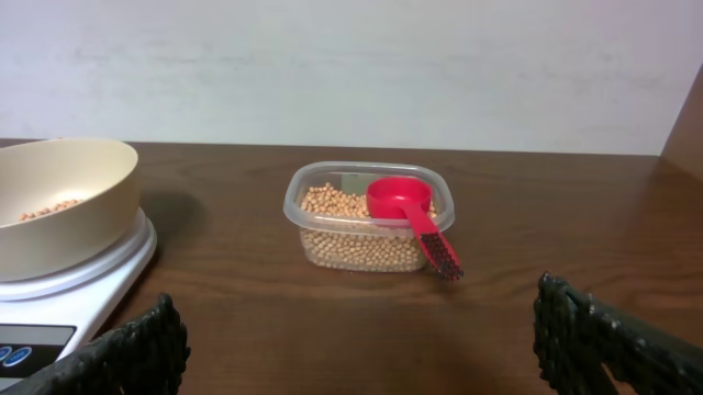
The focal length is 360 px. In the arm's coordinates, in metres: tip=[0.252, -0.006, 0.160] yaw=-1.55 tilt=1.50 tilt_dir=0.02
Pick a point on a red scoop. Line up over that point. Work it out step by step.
Red scoop: pixel (391, 188)
Going straight down, the gripper lands: below the picture
Offset right in the picture ≈ 0.047 m
Offset up in the picture ≈ 0.266 m
Picture right, in the arm's axes = (cos(yaw), sin(yaw)) = (cos(-1.55), sin(-1.55)) = (0.021, -1.000)
Picture up, in the arm's axes = (-sin(yaw), cos(yaw)) = (1.000, 0.021)
Move = offset right × picture right + offset up × picture up = 0.047 × (0.021, -1.000) + 0.266 × (1.000, 0.021) = (0.267, -0.041) m
New position = tip + move = (0.252, -0.006) + (0.267, -0.041) = (0.519, -0.047) m
Distance to move = √(0.267² + (-0.041)²) = 0.270 m
Already lined up (within 0.02 m)? 0.270 ≥ 0.02, so no
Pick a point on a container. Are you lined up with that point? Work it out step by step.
Container: pixel (353, 241)
Going straight down, the gripper lands: below the picture
Offset right in the picture ≈ 0.007 m
Offset up in the picture ≈ 0.199 m
Picture right, in the arm's axes = (cos(yaw), sin(yaw)) = (cos(-1.55), sin(-1.55)) = (0.021, -1.000)
Picture up, in the arm's axes = (-sin(yaw), cos(yaw)) = (1.000, 0.021)
Move = offset right × picture right + offset up × picture up = 0.007 × (0.021, -1.000) + 0.199 × (1.000, 0.021) = (0.199, -0.003) m
New position = tip + move = (0.252, -0.006) + (0.199, -0.003) = (0.451, -0.009) m
Distance to move = √(0.199² + (-0.003)²) = 0.199 m
Lined up (within 0.02 m)? 0.199 ≥ 0.02, so no
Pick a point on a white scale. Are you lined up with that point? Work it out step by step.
White scale: pixel (57, 306)
Going straight down, the gripper lands: below the picture
Offset right in the picture ≈ -0.227 m
Offset up in the picture ≈ 0.137 m
Picture right, in the arm's axes = (cos(yaw), sin(yaw)) = (cos(-1.55), sin(-1.55)) = (0.021, -1.000)
Picture up, in the arm's axes = (-sin(yaw), cos(yaw)) = (1.000, 0.021)
Move = offset right × picture right + offset up × picture up = -0.227 × (0.021, -1.000) + 0.137 × (1.000, 0.021) = (0.132, 0.230) m
New position = tip + move = (0.252, -0.006) + (0.132, 0.230) = (0.384, 0.224) m
Distance to move = √(0.132² + 0.230²) = 0.265 m
Lined up (within 0.02 m)? 0.265 ≥ 0.02, so no
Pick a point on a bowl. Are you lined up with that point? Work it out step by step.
Bowl: pixel (55, 170)
Going straight down, the gripper lands: below the picture
Offset right in the picture ≈ -0.302 m
Offset up in the picture ≈ 0.263 m
Picture right, in the arm's axes = (cos(yaw), sin(yaw)) = (cos(-1.55), sin(-1.55)) = (0.021, -1.000)
Picture up, in the arm's axes = (-sin(yaw), cos(yaw)) = (1.000, 0.021)
Move = offset right × picture right + offset up × picture up = -0.302 × (0.021, -1.000) + 0.263 × (1.000, 0.021) = (0.257, 0.308) m
New position = tip + move = (0.252, -0.006) + (0.257, 0.308) = (0.509, 0.302) m
Distance to move = √(0.257² + 0.308²) = 0.401 m
Lined up (within 0.02 m)? 0.401 ≥ 0.02, so no
